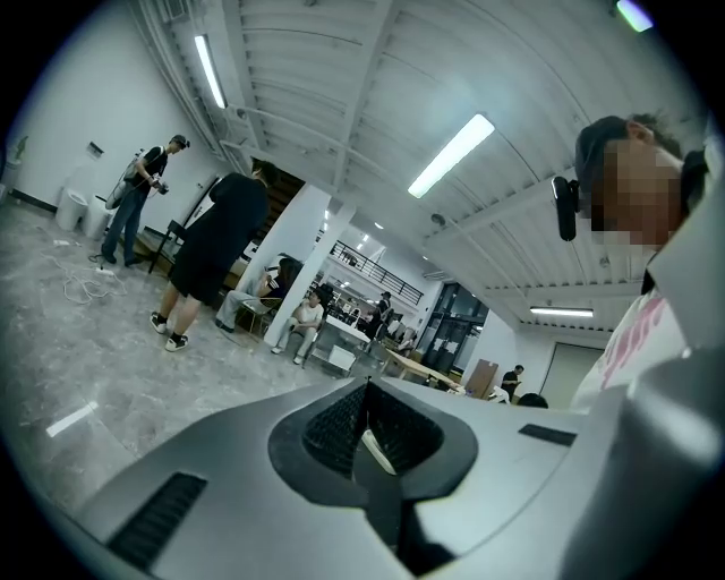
How much more distant than the spot at pixel [215, 380] is the spot at pixel [432, 252]?
2.08 metres
Pick the nearer of the spot at pixel [510, 346] and the spot at pixel [257, 330].
The spot at pixel [257, 330]
For this image, determine the depth of the spot at pixel [300, 361].
2.19 metres
